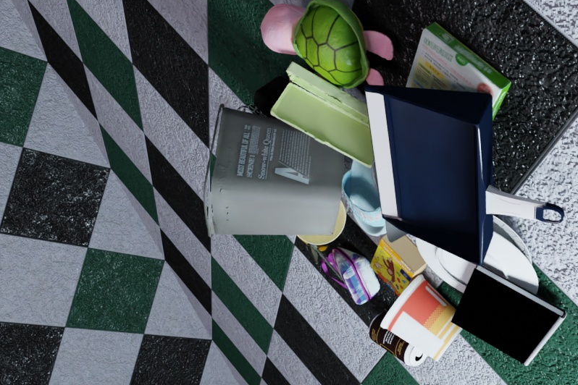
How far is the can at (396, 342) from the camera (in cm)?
142.9
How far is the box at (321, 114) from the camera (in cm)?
103.4
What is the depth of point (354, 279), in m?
1.45
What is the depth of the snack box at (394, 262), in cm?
127.0
